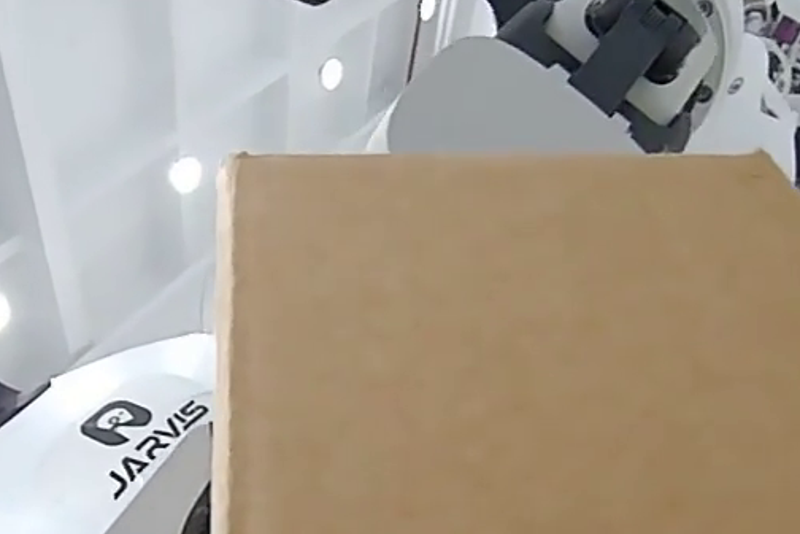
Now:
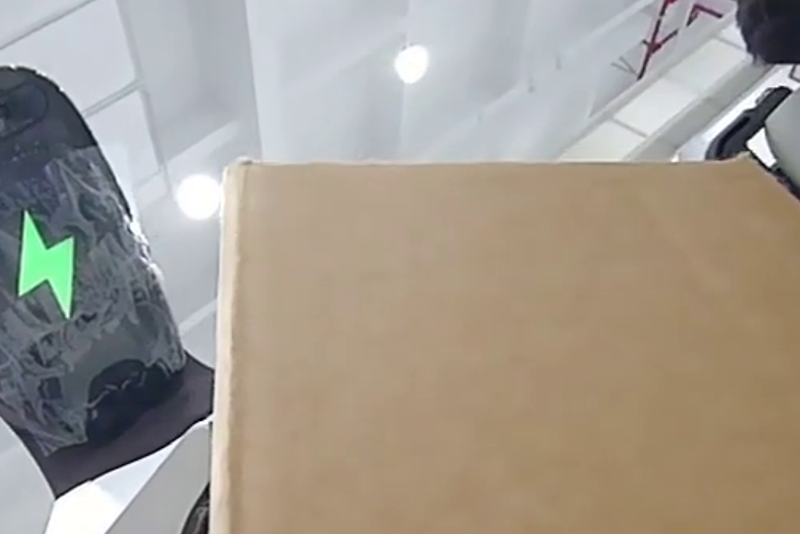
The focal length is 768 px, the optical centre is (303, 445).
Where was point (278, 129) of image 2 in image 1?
[62, 243]
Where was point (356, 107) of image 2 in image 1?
[137, 217]
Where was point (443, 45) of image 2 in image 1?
[215, 154]
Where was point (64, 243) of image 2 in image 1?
out of view
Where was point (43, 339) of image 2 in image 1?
out of view
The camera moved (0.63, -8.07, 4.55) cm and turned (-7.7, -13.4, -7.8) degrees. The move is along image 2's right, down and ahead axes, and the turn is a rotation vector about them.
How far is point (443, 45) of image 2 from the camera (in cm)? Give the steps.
Same point in image 1: (215, 154)
Lens distortion: too large to triangulate
Depth by eye ≈ 453.0 cm
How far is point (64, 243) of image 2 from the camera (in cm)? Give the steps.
Same point in image 1: out of view, so can't triangulate
Depth by eye ≈ 44.1 cm
